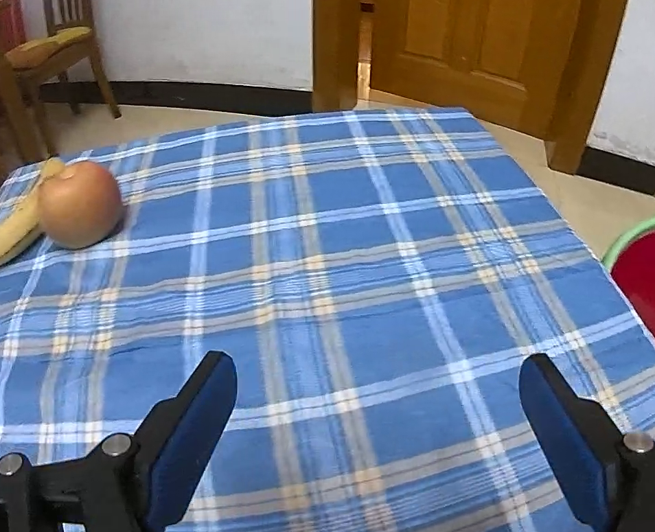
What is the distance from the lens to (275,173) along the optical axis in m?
0.368

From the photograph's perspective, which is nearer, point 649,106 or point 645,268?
point 645,268

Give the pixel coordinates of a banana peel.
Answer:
(9, 230)

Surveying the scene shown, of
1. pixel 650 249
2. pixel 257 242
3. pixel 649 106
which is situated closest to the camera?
pixel 257 242

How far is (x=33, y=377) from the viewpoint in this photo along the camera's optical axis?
22.6 centimetres

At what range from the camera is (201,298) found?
272 mm

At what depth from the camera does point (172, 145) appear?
40.8 cm

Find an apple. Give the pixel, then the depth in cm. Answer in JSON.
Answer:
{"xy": [81, 206], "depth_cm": 27.6}

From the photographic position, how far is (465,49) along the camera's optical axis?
1.390 meters

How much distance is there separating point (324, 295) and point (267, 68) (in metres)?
1.404

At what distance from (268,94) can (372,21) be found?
0.528m

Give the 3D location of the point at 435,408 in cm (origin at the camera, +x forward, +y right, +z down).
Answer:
(21.5, 5.7, 7.8)

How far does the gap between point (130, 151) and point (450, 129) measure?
346 millimetres

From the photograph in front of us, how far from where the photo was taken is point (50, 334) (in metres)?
0.249

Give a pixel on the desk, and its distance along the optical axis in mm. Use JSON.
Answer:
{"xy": [318, 237], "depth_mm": 310}

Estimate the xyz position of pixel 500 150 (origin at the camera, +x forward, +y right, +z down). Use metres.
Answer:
(0.397, 0.176, -0.119)

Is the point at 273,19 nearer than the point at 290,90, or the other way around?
the point at 273,19

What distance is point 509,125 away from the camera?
148.5 centimetres

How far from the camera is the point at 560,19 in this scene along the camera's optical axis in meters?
1.101

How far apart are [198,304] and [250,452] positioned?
0.106 m
